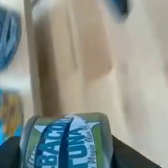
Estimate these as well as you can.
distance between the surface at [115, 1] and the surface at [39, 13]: 10 in
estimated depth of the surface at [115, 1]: 6 in
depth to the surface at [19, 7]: 13 in
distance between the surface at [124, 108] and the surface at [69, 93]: 3 in
